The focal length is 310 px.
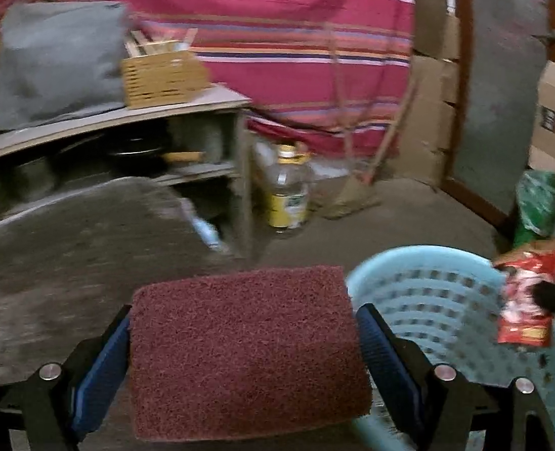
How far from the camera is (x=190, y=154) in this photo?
2.252ft

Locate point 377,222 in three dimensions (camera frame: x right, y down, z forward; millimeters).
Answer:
(433, -13, 1303)

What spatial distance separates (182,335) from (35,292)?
0.260 metres

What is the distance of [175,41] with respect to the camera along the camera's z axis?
662 mm

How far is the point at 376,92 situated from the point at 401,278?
130.0 centimetres

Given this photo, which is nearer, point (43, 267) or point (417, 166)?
point (43, 267)

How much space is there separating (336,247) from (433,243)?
44.1 centimetres

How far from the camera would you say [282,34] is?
3.428 ft

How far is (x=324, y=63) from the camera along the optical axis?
1.179 m

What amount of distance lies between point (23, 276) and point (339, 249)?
1026mm

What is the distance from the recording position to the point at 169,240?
315mm

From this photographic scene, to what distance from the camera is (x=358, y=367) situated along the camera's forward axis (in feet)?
0.307

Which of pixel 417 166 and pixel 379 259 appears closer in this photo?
pixel 379 259

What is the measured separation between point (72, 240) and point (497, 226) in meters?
1.664

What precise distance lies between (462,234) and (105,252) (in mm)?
1414

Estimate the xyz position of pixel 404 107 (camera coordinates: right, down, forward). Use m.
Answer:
(0.670, -0.605, 1.443)

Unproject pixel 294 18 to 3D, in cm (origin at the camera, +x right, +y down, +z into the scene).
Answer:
(8.6, -80.3, 102.7)

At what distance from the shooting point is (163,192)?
1.389 feet

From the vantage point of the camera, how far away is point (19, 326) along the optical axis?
0.203 meters

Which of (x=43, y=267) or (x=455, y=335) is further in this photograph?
(x=455, y=335)

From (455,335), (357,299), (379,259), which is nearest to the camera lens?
(357,299)

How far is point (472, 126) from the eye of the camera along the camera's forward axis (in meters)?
1.283

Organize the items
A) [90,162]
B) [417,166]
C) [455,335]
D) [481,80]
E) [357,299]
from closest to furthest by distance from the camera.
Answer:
[357,299]
[455,335]
[90,162]
[481,80]
[417,166]
